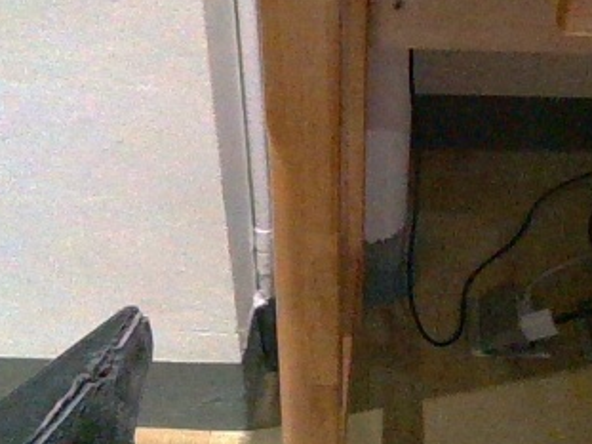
Q1. What's the distance from my viewpoint to the wooden desk leg at (299, 191), in mm?
A1. 399

Q2. checking depth order, the spot at pixel (556, 218) or the spot at pixel (21, 422) nearer the camera?
A2. spot at pixel (21, 422)

Q3. Is the spot at pixel (375, 363) or the spot at pixel (292, 399) the nearer one?
A3. spot at pixel (292, 399)

Q4. How far back from the lens is the spot at pixel (90, 143), in mm?
A4. 748

Q5. depth check: the spot at pixel (410, 361) vs the spot at pixel (318, 330), which is farther
A5. spot at pixel (410, 361)

